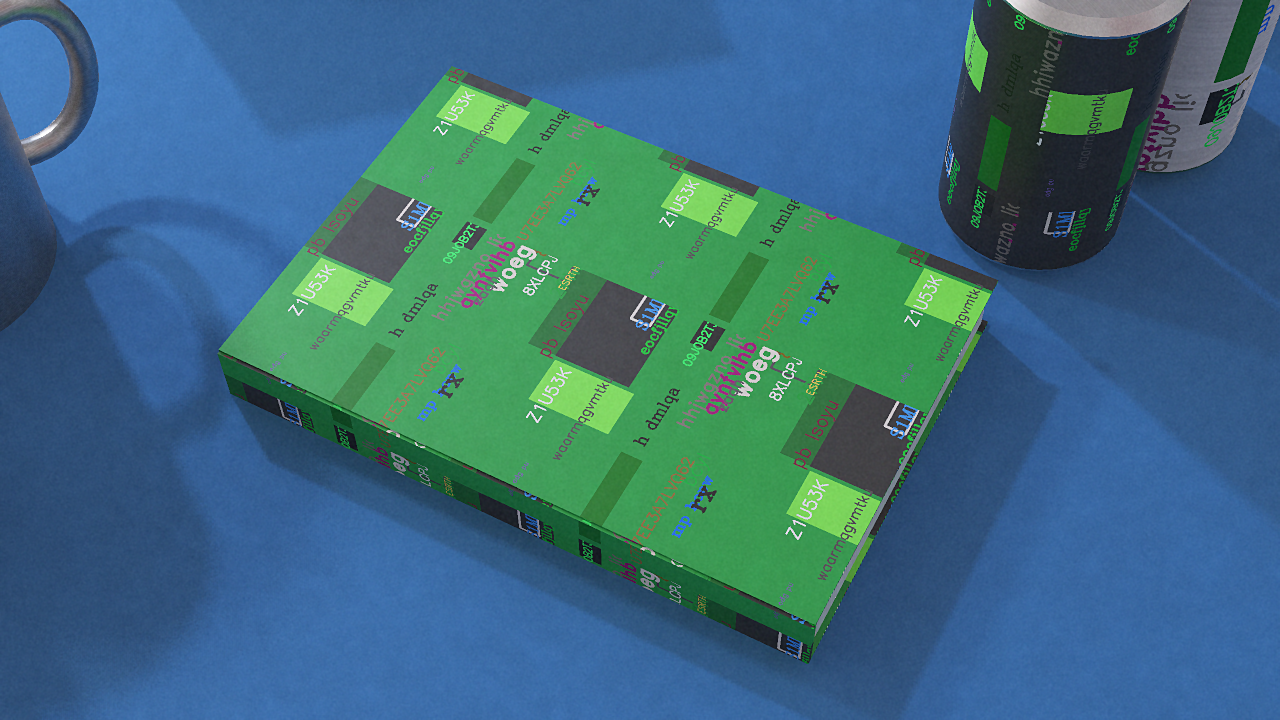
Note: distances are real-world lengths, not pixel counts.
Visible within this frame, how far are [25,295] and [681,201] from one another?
0.23 m

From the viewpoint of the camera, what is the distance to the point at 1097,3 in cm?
55.8

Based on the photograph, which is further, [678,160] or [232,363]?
[678,160]

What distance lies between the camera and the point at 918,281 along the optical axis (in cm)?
62.0

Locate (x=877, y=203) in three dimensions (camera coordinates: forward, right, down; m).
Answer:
(0.672, 0.087, -0.057)

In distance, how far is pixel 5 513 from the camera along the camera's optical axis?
59.6cm

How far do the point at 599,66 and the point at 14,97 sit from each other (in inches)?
8.88

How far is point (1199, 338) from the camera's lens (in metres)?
0.64

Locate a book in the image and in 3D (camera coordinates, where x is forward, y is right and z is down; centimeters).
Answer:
(618,354), at (60.2, -0.7, -0.2)

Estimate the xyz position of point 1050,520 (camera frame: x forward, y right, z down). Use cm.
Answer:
(59.3, 13.3, 5.2)

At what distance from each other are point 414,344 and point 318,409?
0.04 m

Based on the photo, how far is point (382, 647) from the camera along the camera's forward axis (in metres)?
0.57

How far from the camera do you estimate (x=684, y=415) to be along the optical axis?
0.59 metres

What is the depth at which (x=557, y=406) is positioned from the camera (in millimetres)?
591

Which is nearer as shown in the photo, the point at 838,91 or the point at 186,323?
the point at 186,323

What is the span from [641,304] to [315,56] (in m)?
0.19

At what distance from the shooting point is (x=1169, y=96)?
0.64 metres

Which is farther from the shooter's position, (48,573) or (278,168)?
(278,168)
